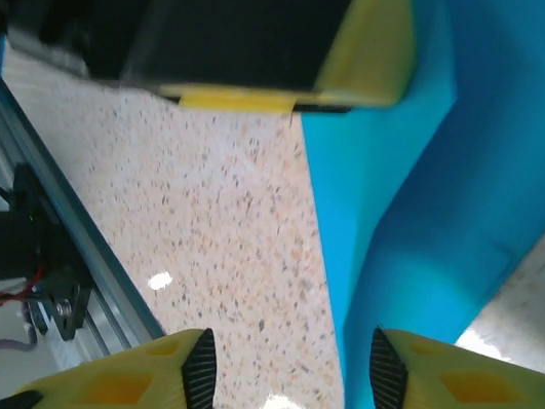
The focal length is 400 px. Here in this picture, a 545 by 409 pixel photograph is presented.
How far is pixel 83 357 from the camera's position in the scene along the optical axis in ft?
1.11

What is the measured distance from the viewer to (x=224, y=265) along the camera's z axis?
0.20 meters

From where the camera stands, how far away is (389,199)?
5.34 inches

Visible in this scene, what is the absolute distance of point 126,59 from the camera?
74 mm

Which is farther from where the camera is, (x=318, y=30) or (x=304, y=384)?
(x=304, y=384)

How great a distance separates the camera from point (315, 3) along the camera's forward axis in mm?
74

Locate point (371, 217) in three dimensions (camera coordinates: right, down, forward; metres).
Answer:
(0.035, 0.005, 0.141)

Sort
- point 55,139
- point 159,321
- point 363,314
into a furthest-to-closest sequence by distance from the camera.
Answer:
point 55,139 > point 159,321 > point 363,314

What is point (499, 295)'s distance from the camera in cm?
11.4

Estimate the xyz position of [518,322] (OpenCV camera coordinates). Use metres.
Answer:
(0.070, 0.033, 0.110)

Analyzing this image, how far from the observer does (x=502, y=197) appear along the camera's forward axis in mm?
111

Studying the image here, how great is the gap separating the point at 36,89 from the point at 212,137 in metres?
0.30

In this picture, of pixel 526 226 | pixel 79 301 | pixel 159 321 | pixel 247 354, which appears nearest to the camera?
pixel 526 226

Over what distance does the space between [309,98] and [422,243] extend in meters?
0.07

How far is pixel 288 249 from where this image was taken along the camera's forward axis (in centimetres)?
17.2

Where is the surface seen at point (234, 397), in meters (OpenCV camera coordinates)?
(-0.019, 0.096, 0.201)

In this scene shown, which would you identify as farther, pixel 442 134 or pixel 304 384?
pixel 304 384

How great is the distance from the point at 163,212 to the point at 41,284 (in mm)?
216

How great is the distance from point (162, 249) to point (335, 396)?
5.31 inches

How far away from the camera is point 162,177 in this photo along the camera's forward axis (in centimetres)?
24.2

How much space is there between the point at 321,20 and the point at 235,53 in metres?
0.02

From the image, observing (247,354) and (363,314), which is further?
(247,354)

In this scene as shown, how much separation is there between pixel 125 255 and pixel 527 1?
0.850ft
